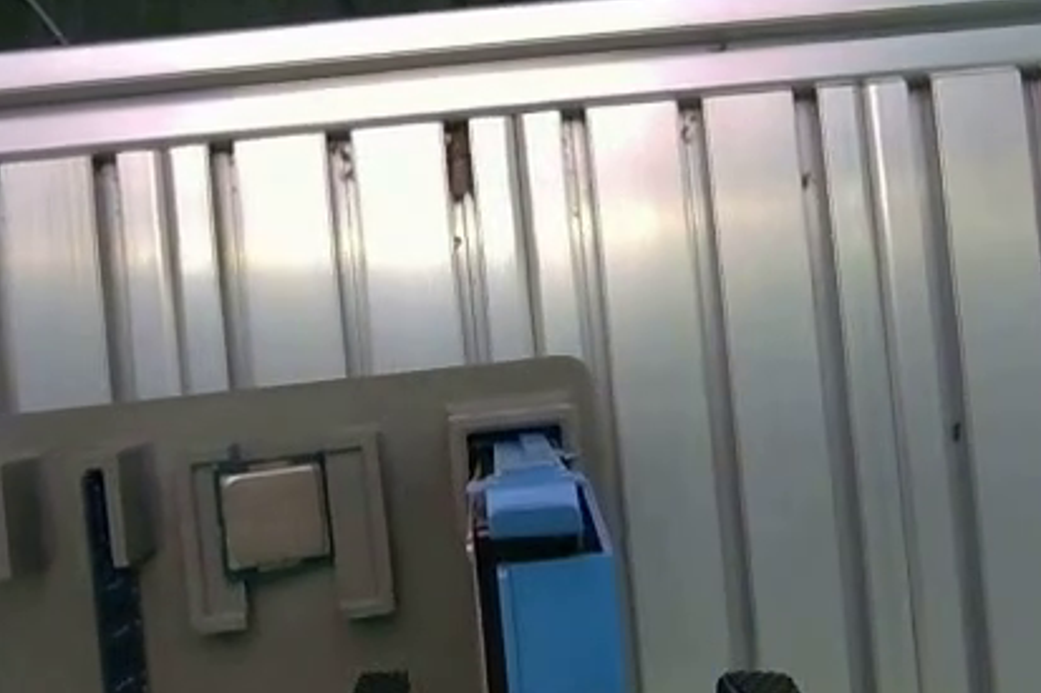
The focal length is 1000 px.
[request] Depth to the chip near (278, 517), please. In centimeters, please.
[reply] Measured from the camera, the chip near (278, 517) is 31.8 cm away.
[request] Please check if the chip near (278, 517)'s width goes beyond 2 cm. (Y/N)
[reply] Y
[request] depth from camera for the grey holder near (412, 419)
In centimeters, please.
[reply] The camera sees the grey holder near (412, 419) at a depth of 32.8 cm.
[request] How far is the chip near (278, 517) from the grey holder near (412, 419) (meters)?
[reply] The distance of the chip near (278, 517) from the grey holder near (412, 419) is about 0.052 m.
